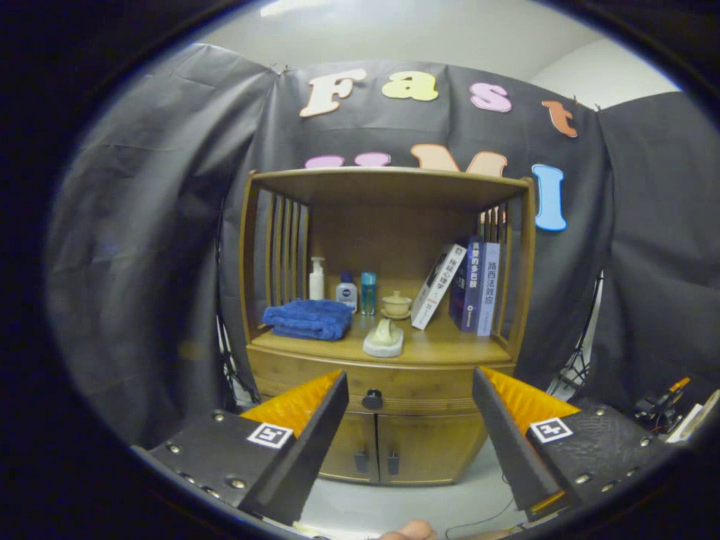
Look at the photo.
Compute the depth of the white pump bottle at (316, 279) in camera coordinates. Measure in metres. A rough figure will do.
0.73

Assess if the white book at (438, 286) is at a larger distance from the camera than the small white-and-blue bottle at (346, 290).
No.

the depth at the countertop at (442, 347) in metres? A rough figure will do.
0.46

